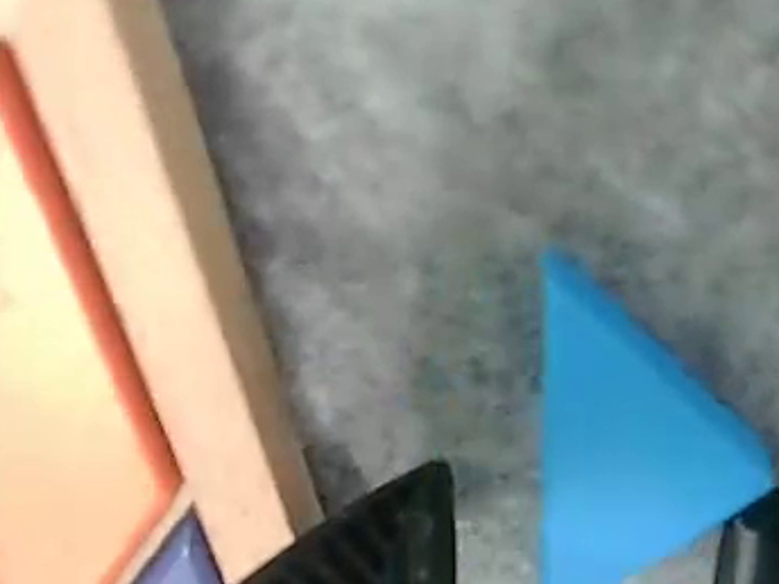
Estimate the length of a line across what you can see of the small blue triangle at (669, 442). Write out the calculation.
Physical size ≈ 2.4 cm
Opposite edges: (543, 441), (762, 443)
Apparent size = √((762 − 543)² + (443 − 441)²) = 219 px
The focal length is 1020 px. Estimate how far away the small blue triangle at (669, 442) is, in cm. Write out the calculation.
Distance = focal length × physical size ÷ apparent size = 1020 × 2.4 ÷ 219 = 11.2 cm
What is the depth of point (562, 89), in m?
0.096
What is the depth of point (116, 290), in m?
0.099
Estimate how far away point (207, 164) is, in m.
0.101
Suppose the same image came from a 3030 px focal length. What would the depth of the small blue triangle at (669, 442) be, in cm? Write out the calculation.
Distance = focal length × physical size ÷ apparent size = 3030 × 2.4 ÷ 219 = 33.2 cm
